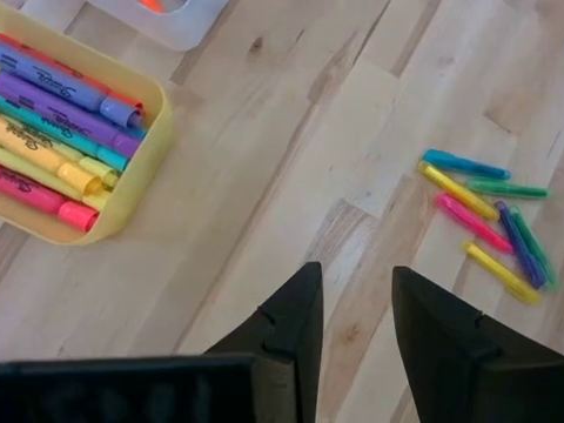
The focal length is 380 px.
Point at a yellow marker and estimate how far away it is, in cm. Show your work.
Pixel: (456, 189)
Endpoints: (419, 164), (498, 219)
Size in the image = √((498 − 419)² + (219 − 164)²) = 96 px
Physical size ≈ 8.8 cm
Depth = focal length × physical size ÷ size in the image = 380 × 8.8 ÷ 96 = 34.8 cm
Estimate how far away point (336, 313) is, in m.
0.323
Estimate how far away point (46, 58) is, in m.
0.284
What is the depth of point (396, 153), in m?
0.348
